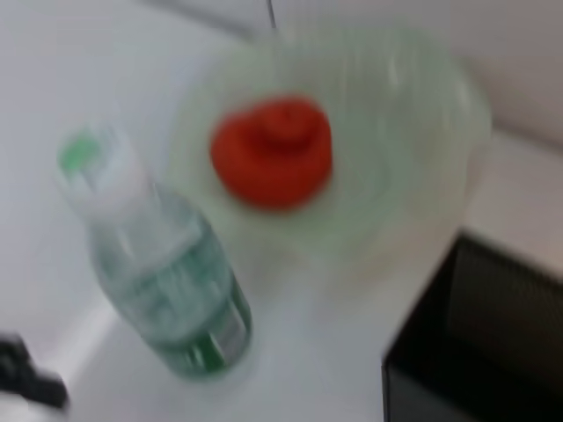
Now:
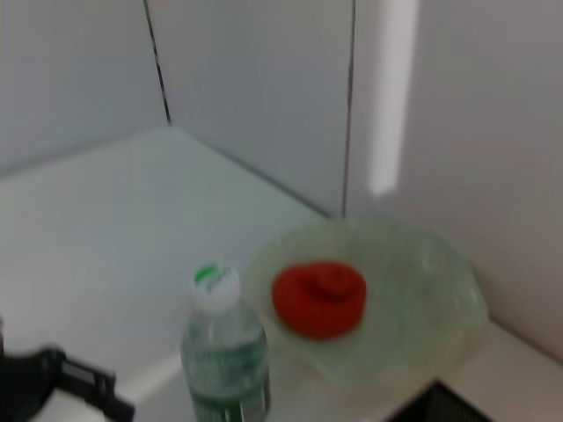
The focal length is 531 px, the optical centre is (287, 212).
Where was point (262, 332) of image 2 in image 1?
[203, 222]
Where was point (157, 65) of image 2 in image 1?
out of view
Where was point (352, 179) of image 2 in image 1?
out of view
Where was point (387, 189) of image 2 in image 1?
out of view
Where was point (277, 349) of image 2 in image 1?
[236, 235]
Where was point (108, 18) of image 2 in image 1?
out of view
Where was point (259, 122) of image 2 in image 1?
out of view
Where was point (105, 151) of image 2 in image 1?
out of view
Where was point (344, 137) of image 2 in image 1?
out of view
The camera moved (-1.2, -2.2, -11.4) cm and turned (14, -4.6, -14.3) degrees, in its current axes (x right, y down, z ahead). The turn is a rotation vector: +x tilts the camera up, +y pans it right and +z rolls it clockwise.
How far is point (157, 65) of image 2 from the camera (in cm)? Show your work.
Match in image 1: out of view, so can't triangulate
Depth ≈ 81.8 cm
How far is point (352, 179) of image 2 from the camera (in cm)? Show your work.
Match in image 1: out of view, so can't triangulate
Depth ≈ 59.7 cm
